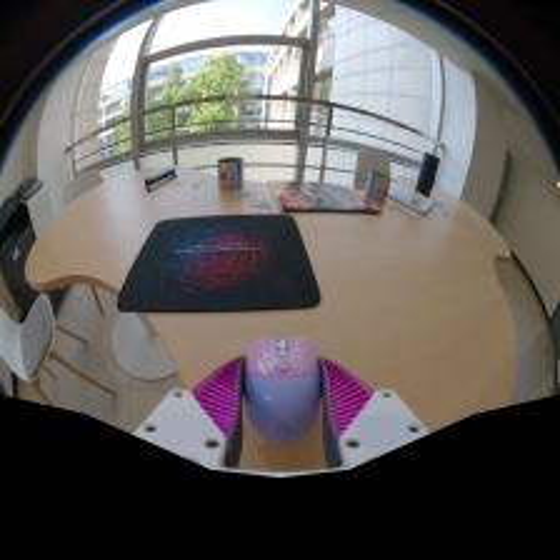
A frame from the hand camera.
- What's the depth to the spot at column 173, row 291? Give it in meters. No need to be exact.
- About 0.28 m.
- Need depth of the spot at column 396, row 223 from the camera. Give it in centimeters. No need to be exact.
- I'd say 50 cm.
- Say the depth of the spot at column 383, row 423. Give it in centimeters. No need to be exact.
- Estimated at 7 cm.
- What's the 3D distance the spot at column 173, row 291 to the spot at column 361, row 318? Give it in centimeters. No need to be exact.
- Roughly 26 cm in a straight line.
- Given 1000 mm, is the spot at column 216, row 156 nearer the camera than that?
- no
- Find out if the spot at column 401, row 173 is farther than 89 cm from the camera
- yes
